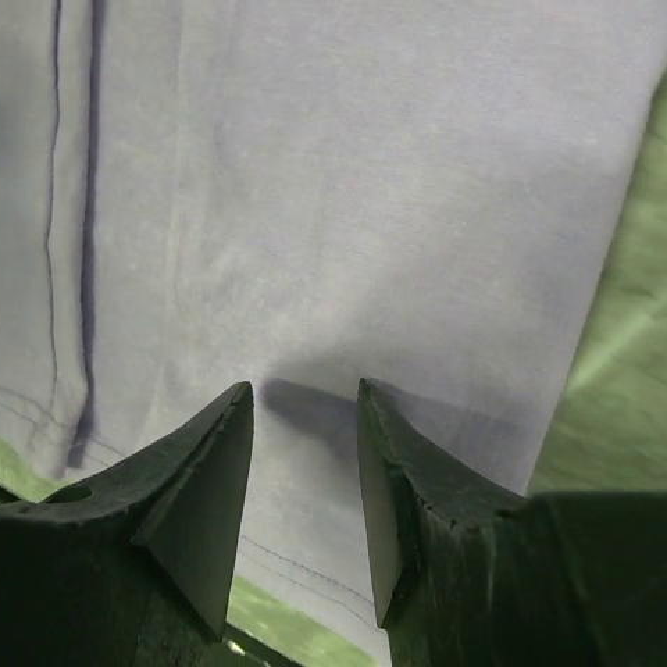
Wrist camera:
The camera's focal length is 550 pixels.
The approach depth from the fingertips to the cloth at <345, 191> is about 3.4 cm.
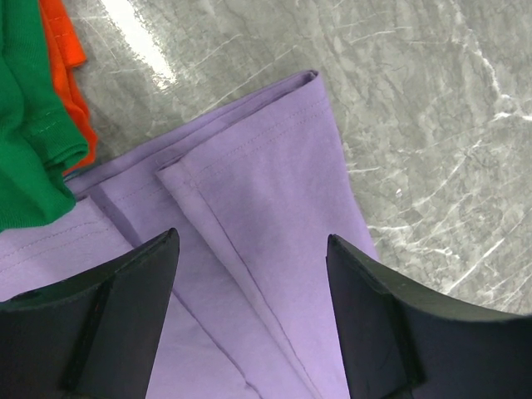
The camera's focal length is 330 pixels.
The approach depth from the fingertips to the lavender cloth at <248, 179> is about 5.8 cm.
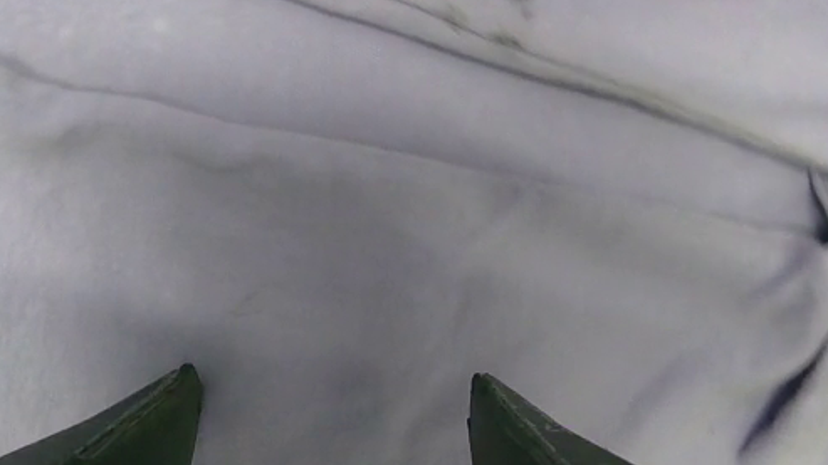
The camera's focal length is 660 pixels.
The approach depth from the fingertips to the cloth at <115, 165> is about 2.5 cm.
